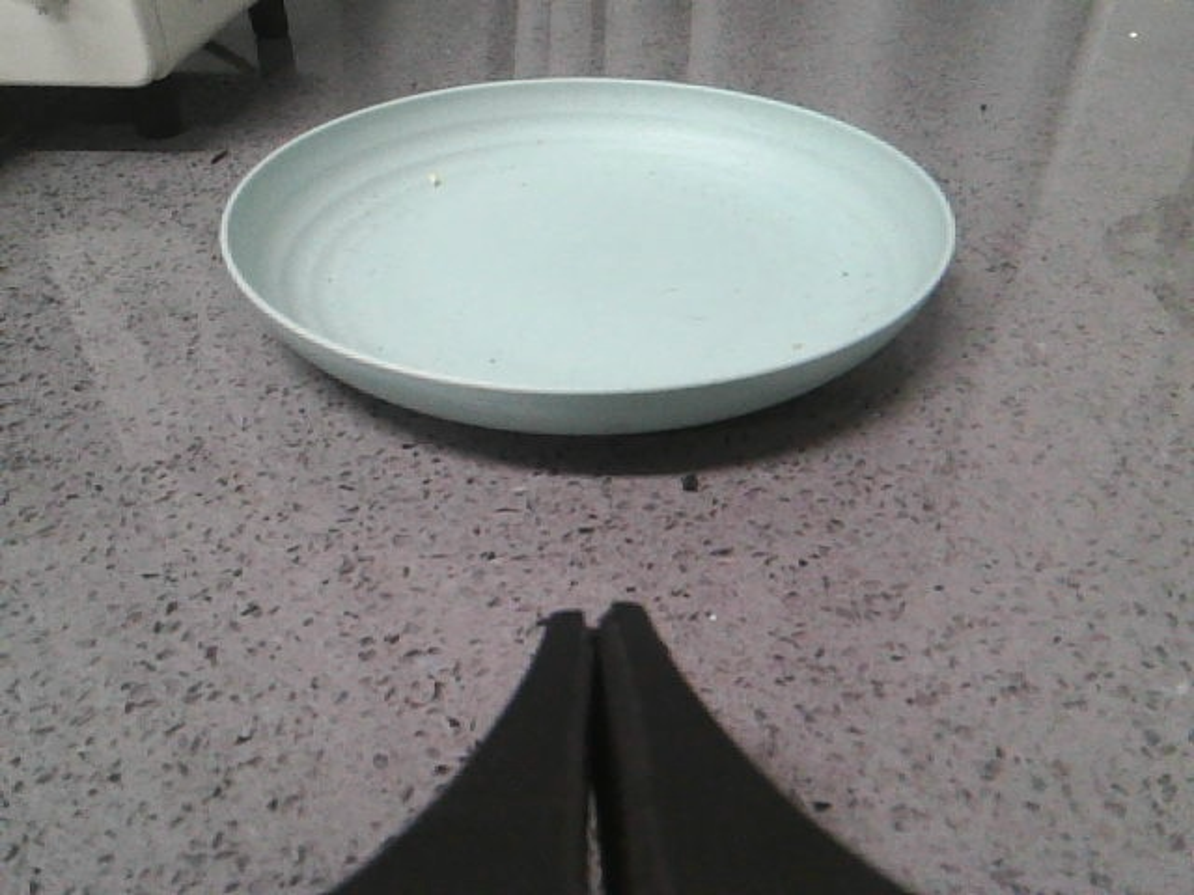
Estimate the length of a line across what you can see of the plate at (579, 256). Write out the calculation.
Real size ≈ 18.1 cm
Opposite edges: (224, 256), (950, 256)
Size in the image = 950 − 224 = 726 px
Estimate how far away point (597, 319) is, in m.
0.250
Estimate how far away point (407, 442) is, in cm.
21.2
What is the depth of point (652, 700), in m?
0.089
